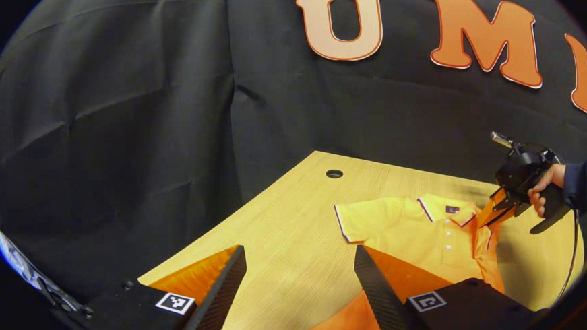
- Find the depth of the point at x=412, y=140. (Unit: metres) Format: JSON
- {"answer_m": 0.633}
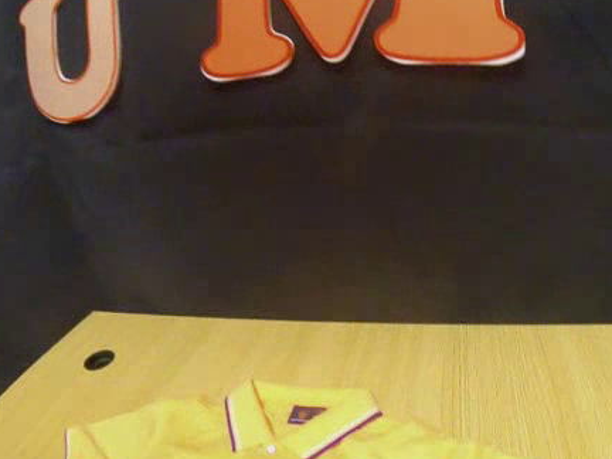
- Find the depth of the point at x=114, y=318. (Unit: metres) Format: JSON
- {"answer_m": 0.752}
